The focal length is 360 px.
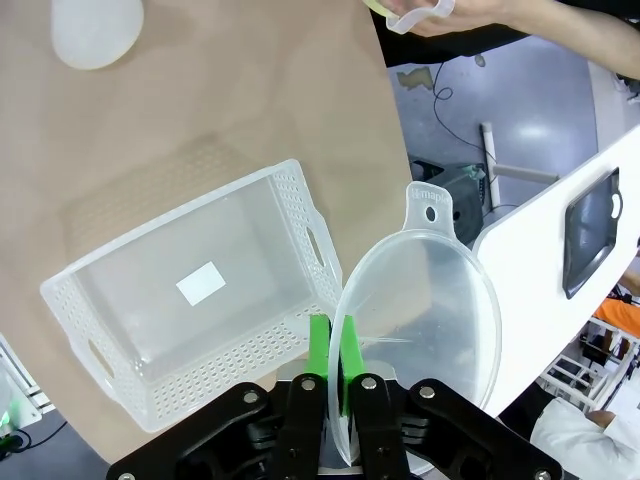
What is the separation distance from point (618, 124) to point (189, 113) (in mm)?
3931

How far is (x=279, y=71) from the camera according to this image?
38.9cm

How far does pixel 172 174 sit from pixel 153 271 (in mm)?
113

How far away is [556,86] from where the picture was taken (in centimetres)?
199.9

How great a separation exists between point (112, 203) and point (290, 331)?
0.864 ft

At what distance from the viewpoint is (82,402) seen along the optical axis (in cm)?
37.2

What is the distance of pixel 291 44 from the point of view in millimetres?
385

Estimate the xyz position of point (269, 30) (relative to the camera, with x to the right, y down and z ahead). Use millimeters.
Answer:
(-62, -252, 369)

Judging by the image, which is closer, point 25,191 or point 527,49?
point 25,191

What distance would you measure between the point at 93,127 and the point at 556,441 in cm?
214.4

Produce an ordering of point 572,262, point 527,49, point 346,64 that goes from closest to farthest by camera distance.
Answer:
1. point 346,64
2. point 572,262
3. point 527,49

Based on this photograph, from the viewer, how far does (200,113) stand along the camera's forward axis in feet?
1.20

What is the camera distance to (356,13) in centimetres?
40.9

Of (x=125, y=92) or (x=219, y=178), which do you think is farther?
(x=219, y=178)

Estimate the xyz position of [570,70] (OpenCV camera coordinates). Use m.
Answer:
(1.899, -1.335, 2.060)

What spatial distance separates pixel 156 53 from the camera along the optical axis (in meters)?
0.32

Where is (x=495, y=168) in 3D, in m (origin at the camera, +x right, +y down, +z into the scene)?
(0.920, -0.407, 1.737)

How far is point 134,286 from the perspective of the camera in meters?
0.38

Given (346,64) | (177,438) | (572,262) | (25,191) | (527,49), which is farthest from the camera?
(527,49)

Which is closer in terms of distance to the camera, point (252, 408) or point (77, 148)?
point (252, 408)

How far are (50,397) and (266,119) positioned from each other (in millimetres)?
457

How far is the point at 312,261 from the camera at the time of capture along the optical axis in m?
0.44

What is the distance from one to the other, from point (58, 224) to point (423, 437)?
39.9cm
